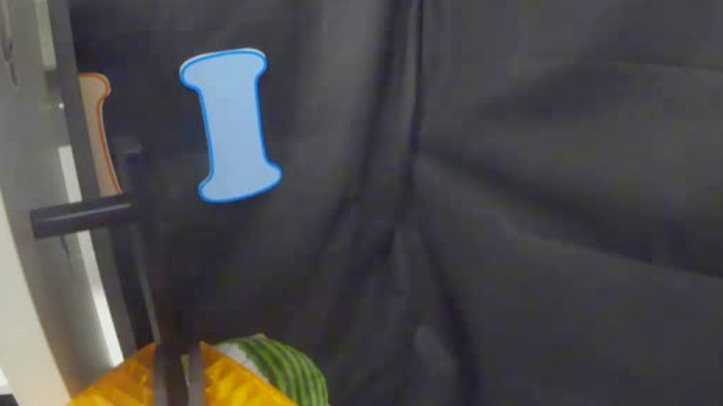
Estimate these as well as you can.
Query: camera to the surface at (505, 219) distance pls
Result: 33.4 inches.
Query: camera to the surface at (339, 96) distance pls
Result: 31.9 inches.
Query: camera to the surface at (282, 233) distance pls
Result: 33.0 inches.
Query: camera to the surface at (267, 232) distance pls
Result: 32.5 inches.
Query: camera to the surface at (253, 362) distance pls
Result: 25.7 inches.
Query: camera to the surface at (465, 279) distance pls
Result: 37.1 inches.
